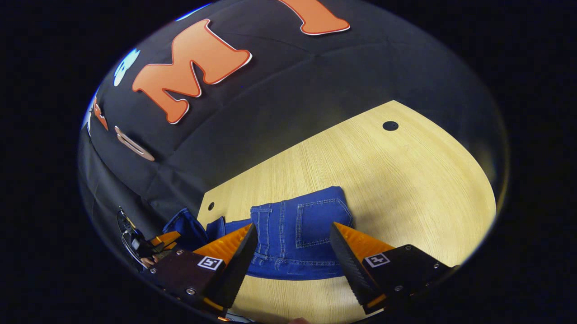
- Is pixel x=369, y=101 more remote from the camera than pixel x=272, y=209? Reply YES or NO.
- YES
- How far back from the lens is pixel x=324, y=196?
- 28 centimeters
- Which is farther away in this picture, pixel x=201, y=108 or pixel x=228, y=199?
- pixel x=228, y=199
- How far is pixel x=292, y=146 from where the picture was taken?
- 56 centimeters
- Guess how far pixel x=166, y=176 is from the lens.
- 56 centimeters
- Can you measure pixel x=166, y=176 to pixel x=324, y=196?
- 77 centimeters
